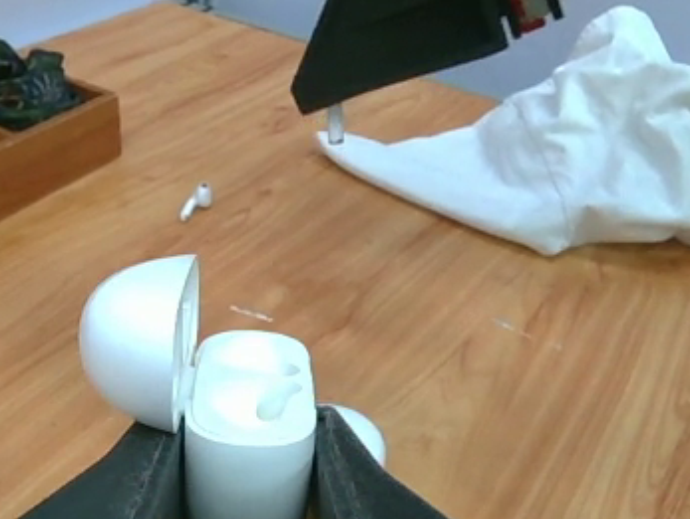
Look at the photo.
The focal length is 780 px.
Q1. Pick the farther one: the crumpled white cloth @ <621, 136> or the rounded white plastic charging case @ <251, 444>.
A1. The crumpled white cloth.

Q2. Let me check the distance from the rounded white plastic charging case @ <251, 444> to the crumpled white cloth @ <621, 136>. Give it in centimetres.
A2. 49.8 cm.

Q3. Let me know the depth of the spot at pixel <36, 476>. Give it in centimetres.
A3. 32.5 cm.

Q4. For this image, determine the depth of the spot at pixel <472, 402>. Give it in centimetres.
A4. 39.9 cm.

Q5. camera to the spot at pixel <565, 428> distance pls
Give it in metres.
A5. 0.392 m.

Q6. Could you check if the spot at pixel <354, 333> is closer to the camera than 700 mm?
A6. Yes.

